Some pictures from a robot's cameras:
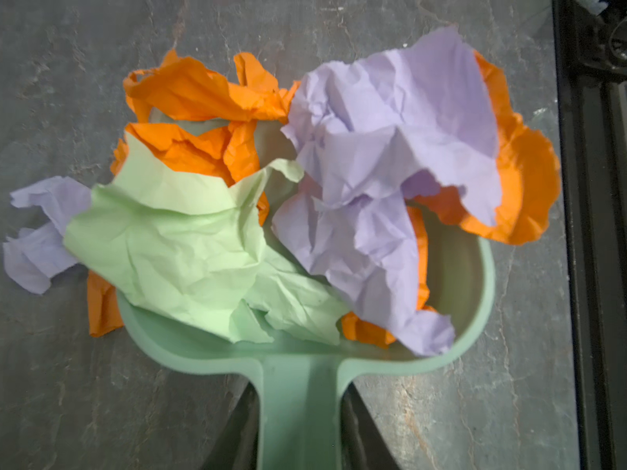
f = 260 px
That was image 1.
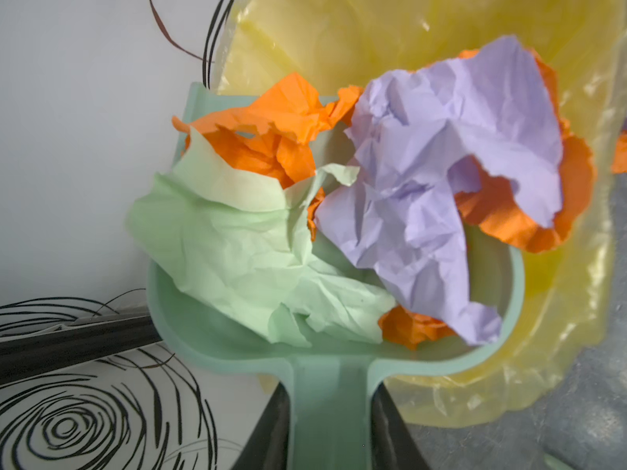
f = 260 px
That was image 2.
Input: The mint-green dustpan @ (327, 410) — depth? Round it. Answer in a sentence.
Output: Measured from the camera, the mint-green dustpan @ (327, 410) is 3 inches away.
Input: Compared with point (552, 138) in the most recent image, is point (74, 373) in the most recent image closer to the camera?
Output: No.
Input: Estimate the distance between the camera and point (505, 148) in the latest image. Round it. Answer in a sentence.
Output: Relative to the camera, point (505, 148) in the latest image sits at a depth of 3 inches.
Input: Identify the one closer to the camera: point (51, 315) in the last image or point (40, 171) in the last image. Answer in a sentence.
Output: Between point (51, 315) in the last image and point (40, 171) in the last image, the one more in the foreground is point (40, 171) in the last image.
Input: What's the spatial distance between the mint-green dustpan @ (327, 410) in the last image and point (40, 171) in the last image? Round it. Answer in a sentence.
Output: The actual distance between the mint-green dustpan @ (327, 410) in the last image and point (40, 171) in the last image is close to 14 inches.
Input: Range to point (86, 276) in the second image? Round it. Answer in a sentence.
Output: Point (86, 276) in the second image sits 14 inches from the camera.
